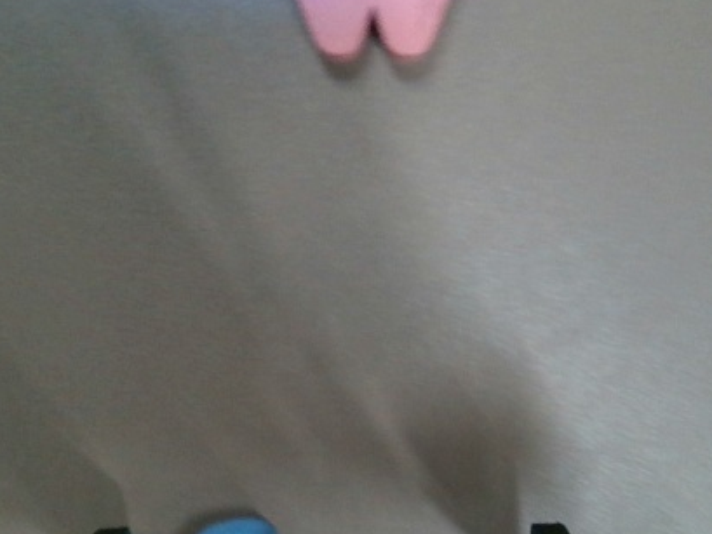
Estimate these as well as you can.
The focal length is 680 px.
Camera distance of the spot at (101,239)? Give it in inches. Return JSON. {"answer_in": 5.8}
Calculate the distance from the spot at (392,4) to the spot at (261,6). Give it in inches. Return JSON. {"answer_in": 1.1}
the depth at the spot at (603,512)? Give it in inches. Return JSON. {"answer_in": 6.1}
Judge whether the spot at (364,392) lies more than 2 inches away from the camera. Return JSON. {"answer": true}
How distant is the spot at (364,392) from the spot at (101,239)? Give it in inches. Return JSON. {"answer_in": 2.6}
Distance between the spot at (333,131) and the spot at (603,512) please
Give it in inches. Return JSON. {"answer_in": 4.2}
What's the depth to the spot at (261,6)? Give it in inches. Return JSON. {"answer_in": 5.6}
